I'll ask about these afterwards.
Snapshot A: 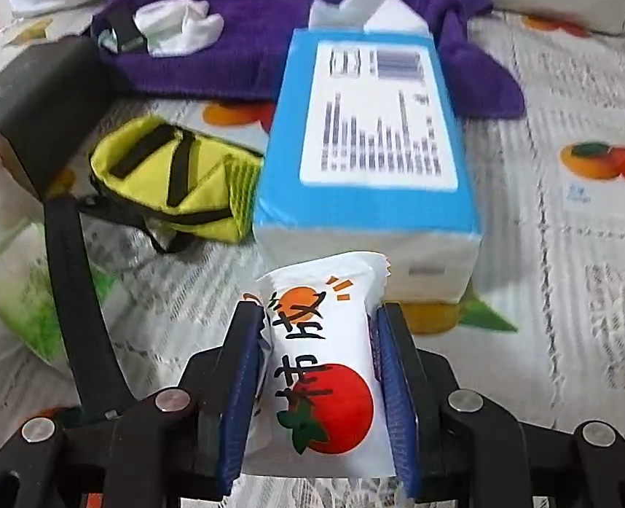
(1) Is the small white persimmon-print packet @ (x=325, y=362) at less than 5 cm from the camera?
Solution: no
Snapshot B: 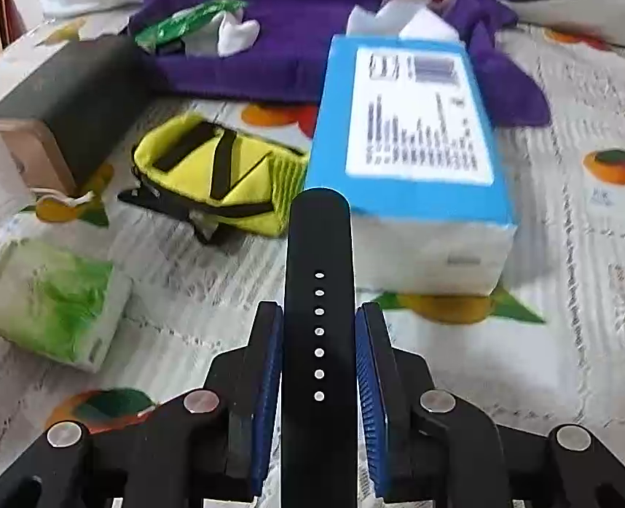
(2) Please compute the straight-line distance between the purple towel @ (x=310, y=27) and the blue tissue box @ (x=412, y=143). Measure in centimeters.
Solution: about 26.8 cm
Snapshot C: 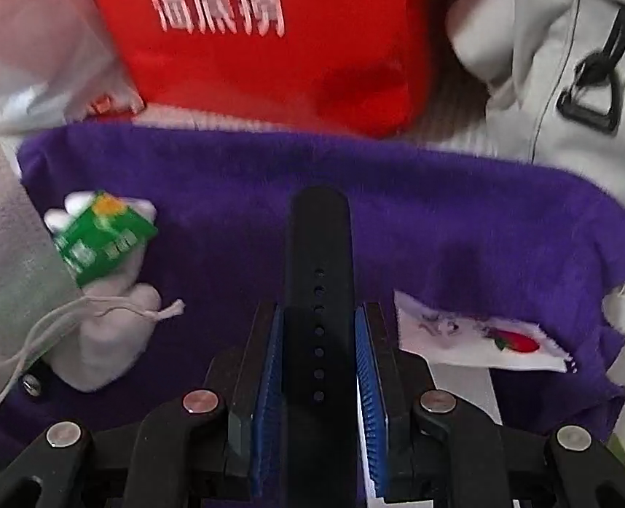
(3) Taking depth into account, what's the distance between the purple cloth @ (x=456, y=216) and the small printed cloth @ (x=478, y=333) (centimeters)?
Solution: about 8.1 cm
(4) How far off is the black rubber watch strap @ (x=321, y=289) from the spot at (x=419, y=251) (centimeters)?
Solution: about 10.2 cm
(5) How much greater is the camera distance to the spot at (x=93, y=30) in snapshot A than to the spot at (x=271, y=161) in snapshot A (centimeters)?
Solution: about 16.1 cm
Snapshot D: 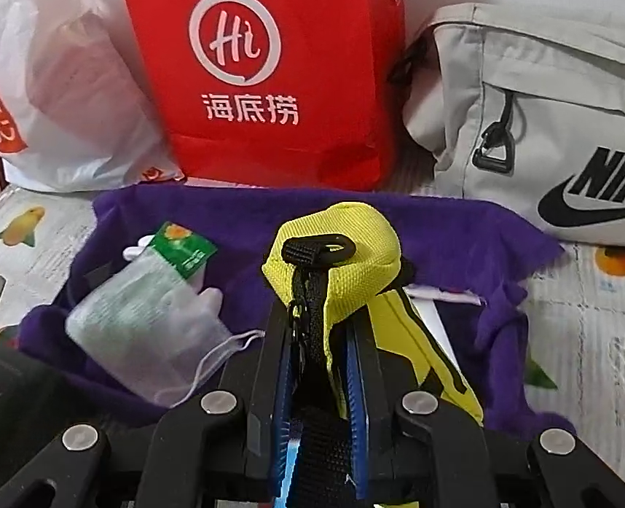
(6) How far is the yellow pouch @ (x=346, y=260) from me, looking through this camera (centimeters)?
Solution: about 11.5 cm
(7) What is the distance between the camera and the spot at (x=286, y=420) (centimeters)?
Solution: about 8.1 cm
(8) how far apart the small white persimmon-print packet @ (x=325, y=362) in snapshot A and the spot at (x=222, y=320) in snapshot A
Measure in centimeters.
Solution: about 10.6 cm
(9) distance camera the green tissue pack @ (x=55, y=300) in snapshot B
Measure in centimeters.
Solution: about 18.5 cm
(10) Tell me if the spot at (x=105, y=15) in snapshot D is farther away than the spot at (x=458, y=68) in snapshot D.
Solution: yes
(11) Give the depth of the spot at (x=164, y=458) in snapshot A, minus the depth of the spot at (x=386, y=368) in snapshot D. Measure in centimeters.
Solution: -2.8 cm
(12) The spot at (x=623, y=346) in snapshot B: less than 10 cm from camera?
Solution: no
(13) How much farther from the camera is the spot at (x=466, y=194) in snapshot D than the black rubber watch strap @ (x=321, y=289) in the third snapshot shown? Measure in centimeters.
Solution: 21.6 cm
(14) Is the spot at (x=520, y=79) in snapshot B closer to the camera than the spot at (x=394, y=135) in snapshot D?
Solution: yes
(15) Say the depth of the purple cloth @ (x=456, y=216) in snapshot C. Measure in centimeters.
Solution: about 22.2 cm
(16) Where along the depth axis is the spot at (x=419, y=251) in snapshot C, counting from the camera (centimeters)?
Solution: about 22.0 cm
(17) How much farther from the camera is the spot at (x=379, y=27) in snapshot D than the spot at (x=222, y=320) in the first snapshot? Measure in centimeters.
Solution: 10.6 cm
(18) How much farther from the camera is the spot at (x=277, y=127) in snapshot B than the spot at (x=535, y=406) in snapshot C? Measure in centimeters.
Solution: 14.4 cm
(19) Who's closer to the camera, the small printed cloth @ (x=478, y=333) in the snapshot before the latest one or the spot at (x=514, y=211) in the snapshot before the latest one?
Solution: the small printed cloth @ (x=478, y=333) in the snapshot before the latest one
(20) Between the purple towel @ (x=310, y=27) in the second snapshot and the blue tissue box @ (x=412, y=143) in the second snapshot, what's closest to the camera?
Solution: the blue tissue box
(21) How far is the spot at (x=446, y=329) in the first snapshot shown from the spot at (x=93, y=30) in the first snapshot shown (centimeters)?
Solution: about 38.8 cm
